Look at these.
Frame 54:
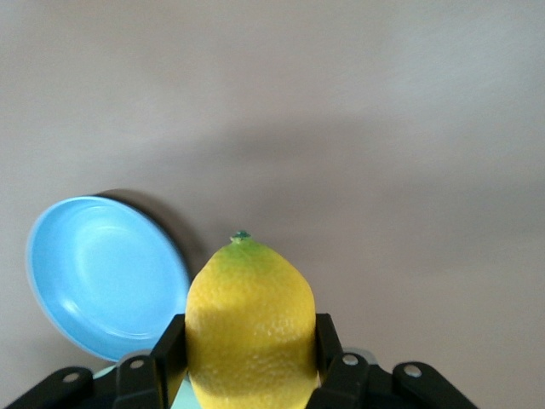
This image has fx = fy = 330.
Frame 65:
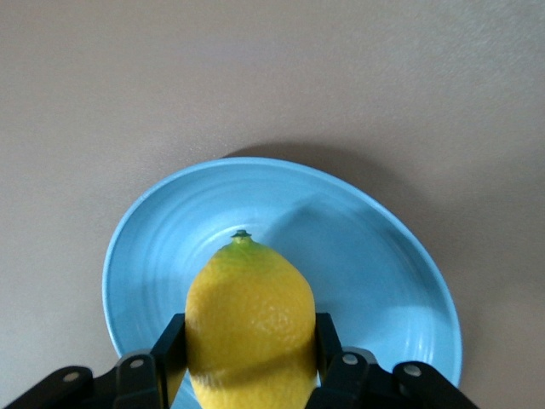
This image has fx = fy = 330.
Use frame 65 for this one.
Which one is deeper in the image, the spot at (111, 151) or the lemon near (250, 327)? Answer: the spot at (111, 151)
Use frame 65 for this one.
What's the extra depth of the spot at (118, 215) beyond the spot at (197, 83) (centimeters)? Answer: 3.7 centimetres
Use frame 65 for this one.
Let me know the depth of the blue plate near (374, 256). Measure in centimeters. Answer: 16.1 centimetres
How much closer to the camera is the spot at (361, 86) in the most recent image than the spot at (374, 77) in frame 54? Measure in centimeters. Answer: 10.5 centimetres
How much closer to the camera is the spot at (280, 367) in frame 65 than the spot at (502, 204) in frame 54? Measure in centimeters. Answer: 14.0 centimetres
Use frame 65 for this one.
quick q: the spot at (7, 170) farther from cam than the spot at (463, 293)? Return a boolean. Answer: true
